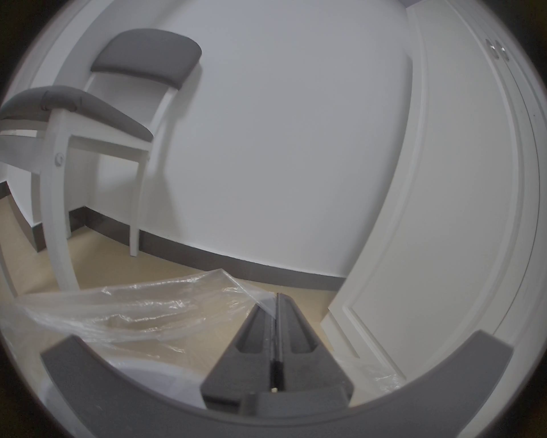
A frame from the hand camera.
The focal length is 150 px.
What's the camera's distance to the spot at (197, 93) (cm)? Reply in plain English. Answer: Somewhere near 34.8 centimetres.
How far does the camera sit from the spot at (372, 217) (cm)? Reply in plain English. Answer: Depth: 63.3 centimetres.
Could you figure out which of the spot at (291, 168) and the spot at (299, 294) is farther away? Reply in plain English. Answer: The spot at (299, 294) lies farther out.
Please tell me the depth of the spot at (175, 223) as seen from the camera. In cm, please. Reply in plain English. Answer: 46.8 centimetres from the camera.
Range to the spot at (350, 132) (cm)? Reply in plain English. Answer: Looks like 48.8 centimetres.
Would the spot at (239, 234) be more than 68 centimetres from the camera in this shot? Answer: No
